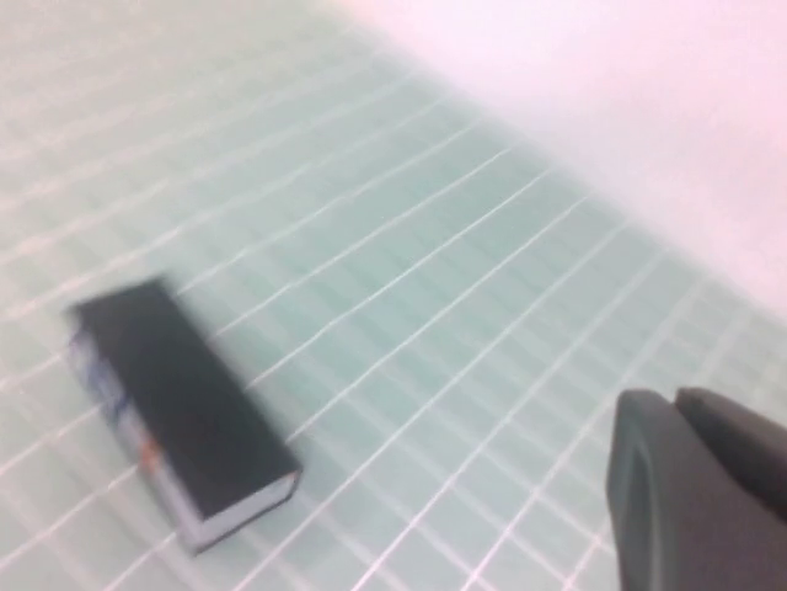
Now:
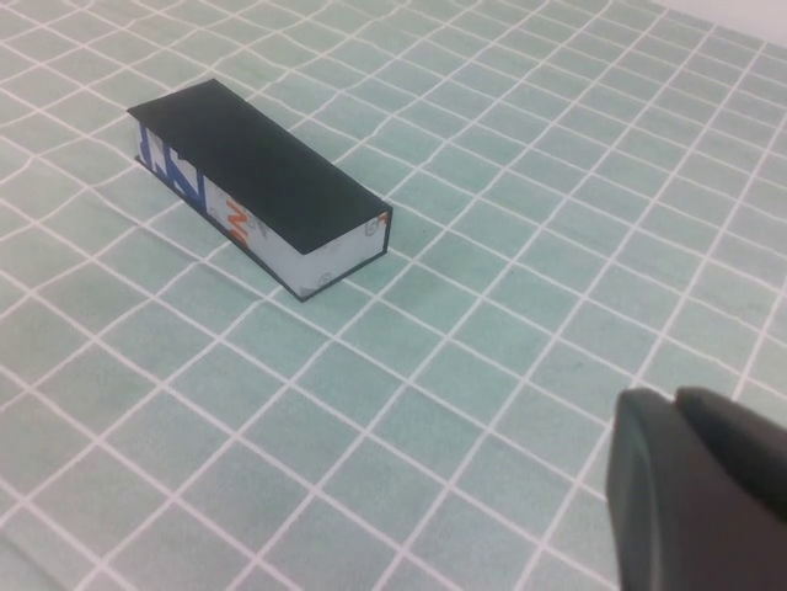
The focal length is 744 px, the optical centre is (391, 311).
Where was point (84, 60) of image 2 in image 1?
[35, 209]
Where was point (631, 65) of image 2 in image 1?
[570, 291]
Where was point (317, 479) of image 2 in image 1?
out of view
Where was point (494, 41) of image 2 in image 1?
[448, 242]
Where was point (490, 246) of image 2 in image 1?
[395, 501]
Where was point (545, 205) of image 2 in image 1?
[458, 453]
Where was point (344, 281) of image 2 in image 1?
[244, 530]
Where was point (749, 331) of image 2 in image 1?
out of view
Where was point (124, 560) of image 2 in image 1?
out of view
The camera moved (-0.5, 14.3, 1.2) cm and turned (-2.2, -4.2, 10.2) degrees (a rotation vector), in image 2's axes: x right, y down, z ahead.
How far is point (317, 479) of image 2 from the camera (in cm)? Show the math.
Match in image 1: out of view, so can't triangulate
Depth ≈ 35.1 cm
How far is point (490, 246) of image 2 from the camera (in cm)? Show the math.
Match in image 1: (395, 501)
Lens distortion: small
Corrected for the turn = (395, 501) rotated by (2.2, 4.2, -10.2) degrees = (480, 463)
Disparity in y = 463 − 246 = 217 px
Pixels from centre = 463 − 311 = 152 px
Depth = (focal length × move down − pixels from centre × move ahead) / disparity = (744 × 14.3 − 152 × 1.2) / 217 = (10639.2 − 182.4) / 217 = 10456.8 / 217 = 48.2 cm
